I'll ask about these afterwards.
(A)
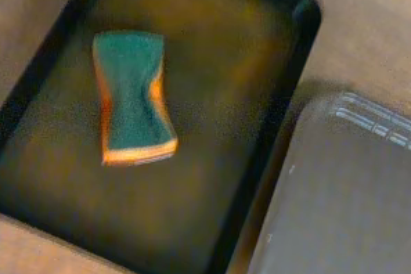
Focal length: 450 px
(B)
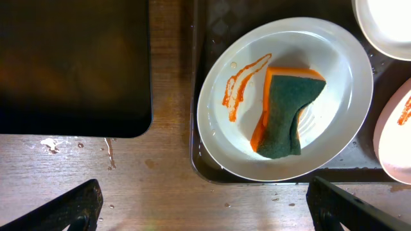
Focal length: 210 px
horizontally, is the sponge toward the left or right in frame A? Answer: Left
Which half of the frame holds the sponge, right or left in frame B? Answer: Right
